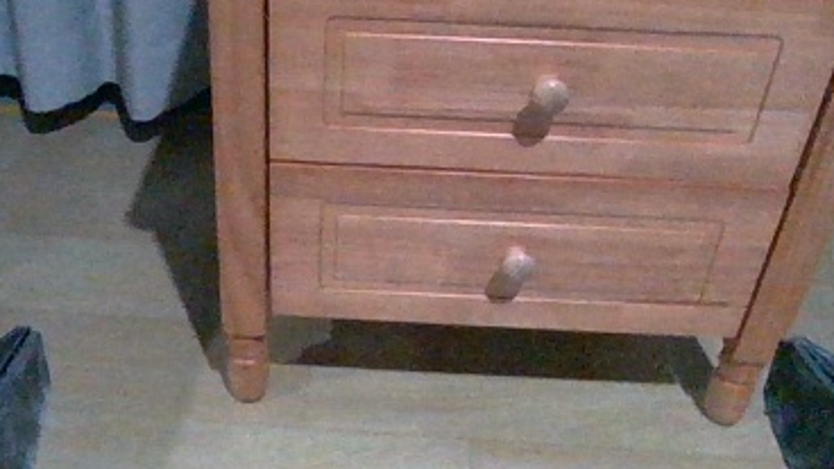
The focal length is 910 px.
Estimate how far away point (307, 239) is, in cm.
65.3
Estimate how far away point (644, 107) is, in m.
0.577
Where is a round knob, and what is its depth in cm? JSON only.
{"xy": [547, 96], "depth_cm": 57.0}
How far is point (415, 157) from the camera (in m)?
0.607
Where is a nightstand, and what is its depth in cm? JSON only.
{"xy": [563, 7], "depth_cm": 54.7}
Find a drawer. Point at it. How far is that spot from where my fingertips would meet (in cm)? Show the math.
Where the fingertips would meet: at (402, 369), depth ≈ 10.2 cm
Drawer: at (649, 80), depth ≈ 56.8 cm
Ahead = object depth - fingertip depth = 56.8 - 10.2 = 46.6 cm
Right of the fingertips ≈ 19.6 cm
Down from the fingertips ≈ -8.3 cm
Distance = √(ahead² + right² + down²) = √(46.6² + 19.6² + (-8.3)²) = 51.2 cm
